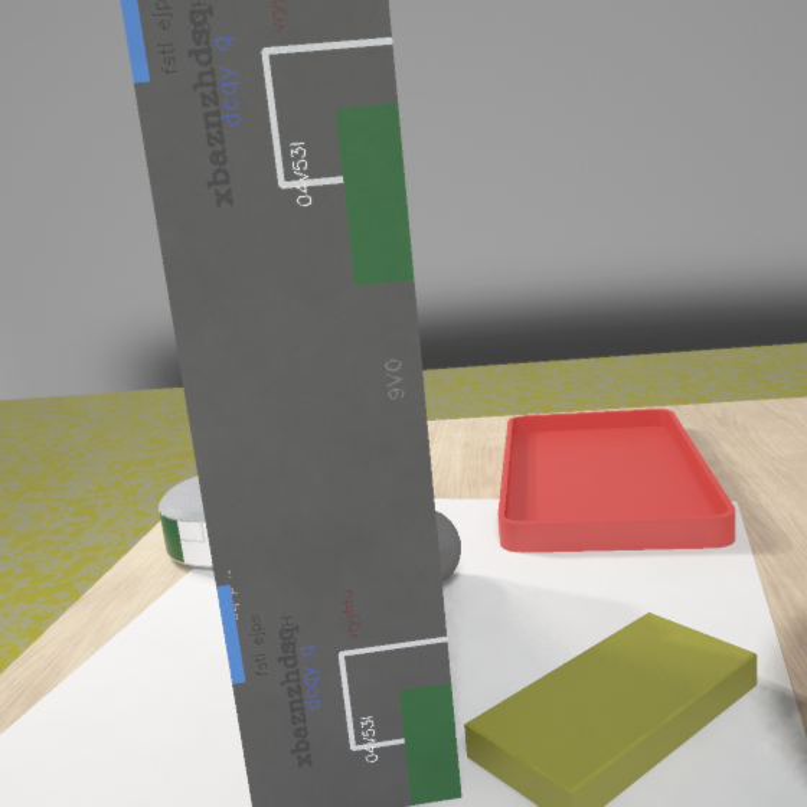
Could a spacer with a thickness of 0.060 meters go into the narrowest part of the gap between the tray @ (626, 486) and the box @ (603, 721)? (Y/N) Y
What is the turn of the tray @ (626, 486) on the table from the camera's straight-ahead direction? Approx. 10°
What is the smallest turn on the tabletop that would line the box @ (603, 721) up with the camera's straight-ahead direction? Approx. 53°
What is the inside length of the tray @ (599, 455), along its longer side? Approx. 0.212 meters
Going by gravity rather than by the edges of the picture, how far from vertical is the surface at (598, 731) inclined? Approx. 90°
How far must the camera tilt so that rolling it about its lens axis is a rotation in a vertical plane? Approx. 14°
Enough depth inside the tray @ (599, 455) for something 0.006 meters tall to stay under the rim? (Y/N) Y
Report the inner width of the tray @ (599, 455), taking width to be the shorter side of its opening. Approx. 0.116 meters
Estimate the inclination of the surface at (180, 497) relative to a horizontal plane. Approx. 0°
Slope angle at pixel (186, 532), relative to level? Approx. 90°
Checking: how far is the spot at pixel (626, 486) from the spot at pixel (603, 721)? Approx. 0.253 meters
